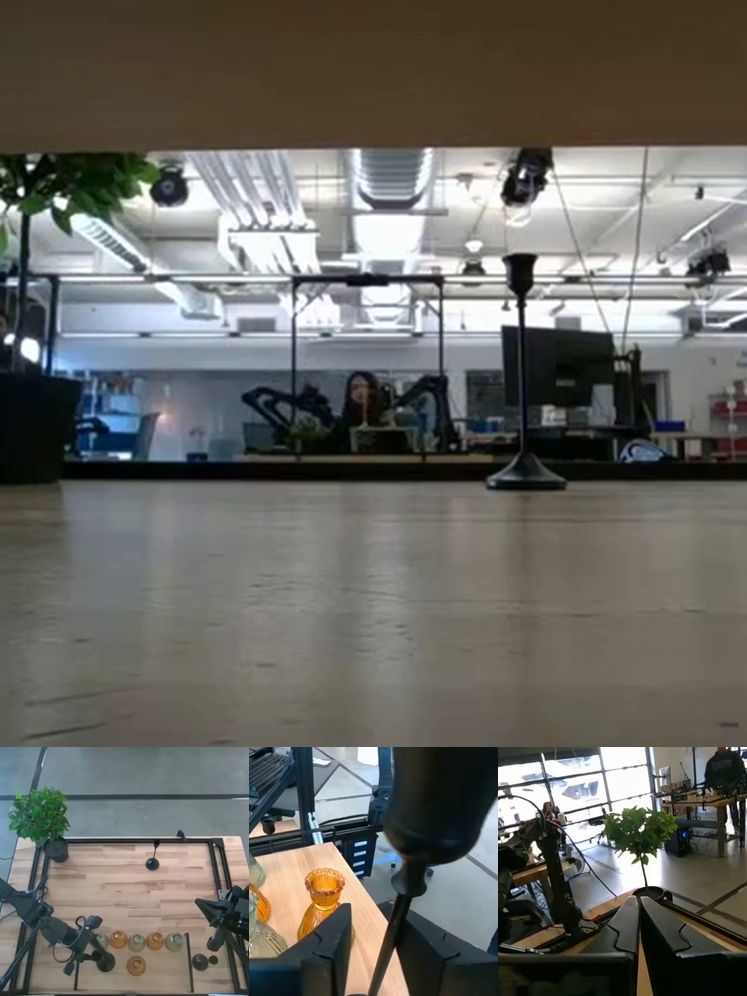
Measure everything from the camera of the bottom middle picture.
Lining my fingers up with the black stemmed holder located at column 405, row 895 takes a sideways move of 8 mm right.
